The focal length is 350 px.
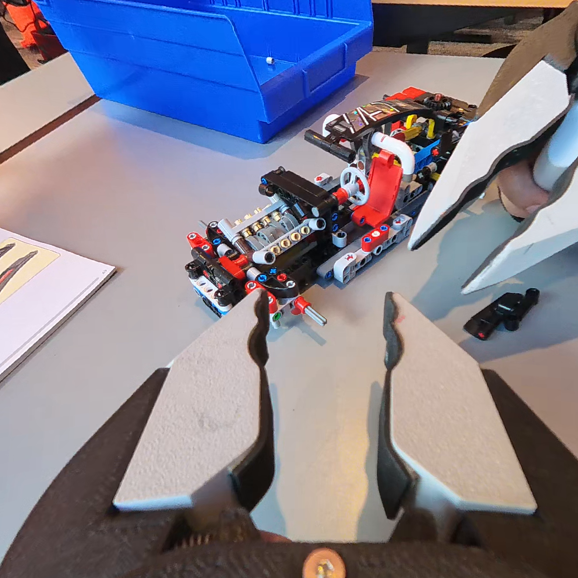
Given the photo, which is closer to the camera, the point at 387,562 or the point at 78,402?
the point at 387,562

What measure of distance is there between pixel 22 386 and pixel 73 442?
55 millimetres

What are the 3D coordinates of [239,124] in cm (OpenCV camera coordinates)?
(-4.4, -15.8, 37.4)

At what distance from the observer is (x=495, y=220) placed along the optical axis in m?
0.258

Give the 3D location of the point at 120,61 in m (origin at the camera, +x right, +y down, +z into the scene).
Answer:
(-0.169, -0.232, 0.418)

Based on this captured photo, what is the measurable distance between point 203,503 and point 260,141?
36.0cm

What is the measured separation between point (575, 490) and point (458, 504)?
0.88 inches

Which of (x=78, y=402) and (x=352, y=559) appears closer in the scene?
(x=352, y=559)

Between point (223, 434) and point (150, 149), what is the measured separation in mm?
381

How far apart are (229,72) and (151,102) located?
14.8 cm

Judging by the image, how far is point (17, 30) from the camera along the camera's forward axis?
2770mm

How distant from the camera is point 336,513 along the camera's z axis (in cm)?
14.5

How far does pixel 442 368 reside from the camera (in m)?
0.086

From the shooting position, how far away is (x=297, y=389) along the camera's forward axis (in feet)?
0.621

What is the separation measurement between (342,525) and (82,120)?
0.500 meters

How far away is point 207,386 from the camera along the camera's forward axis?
0.088 meters

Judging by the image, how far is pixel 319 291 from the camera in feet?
0.770

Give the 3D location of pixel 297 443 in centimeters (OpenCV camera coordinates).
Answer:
(0.6, 7.8, 16.9)

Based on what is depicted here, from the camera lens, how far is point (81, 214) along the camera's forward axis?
32.9 centimetres

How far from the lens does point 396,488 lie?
0.066 meters
